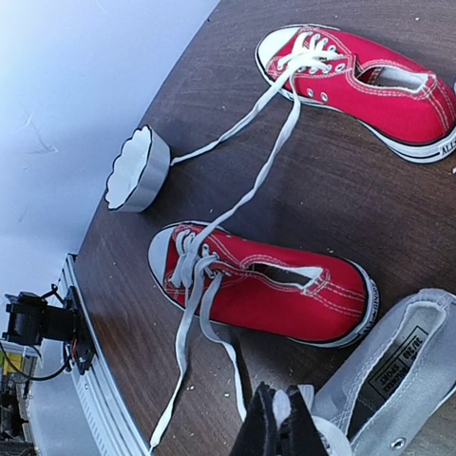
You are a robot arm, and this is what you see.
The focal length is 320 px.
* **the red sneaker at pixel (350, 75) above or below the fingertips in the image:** above
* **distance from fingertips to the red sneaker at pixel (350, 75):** 21.1 centimeters
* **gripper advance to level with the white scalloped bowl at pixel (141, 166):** 35.6 centimeters
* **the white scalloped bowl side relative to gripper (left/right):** left
